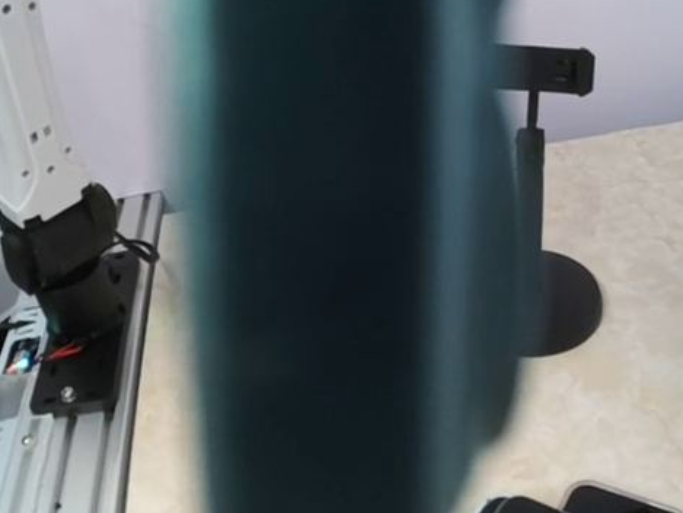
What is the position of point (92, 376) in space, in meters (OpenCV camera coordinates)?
(-0.193, 0.094, 0.556)

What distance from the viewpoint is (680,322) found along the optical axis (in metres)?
0.533

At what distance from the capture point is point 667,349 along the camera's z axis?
20.22 inches

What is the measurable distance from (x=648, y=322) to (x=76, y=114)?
578 mm

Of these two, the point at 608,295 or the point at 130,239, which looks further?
the point at 130,239

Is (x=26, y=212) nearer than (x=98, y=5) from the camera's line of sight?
Yes

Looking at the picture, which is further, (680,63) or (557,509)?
(680,63)

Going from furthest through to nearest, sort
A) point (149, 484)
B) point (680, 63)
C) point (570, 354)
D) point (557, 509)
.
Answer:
1. point (680, 63)
2. point (570, 354)
3. point (149, 484)
4. point (557, 509)

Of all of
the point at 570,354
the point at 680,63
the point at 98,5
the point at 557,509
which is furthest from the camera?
the point at 680,63

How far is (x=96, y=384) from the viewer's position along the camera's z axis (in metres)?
0.548

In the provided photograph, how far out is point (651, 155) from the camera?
72.4 centimetres

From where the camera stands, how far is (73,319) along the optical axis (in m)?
0.579

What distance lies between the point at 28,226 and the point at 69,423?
153 millimetres

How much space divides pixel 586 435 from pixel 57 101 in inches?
16.12

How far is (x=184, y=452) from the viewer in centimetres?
50.1

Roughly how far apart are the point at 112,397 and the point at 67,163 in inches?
6.96

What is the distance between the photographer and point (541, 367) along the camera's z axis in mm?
518

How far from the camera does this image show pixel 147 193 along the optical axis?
802 mm

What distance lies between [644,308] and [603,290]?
0.119 feet

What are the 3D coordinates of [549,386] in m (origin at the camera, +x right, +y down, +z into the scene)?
(0.145, 0.090, 0.504)

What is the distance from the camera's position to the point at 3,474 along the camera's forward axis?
19.56 inches

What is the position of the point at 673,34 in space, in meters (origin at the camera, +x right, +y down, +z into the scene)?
(0.368, -0.244, 0.766)

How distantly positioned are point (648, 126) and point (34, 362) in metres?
0.704
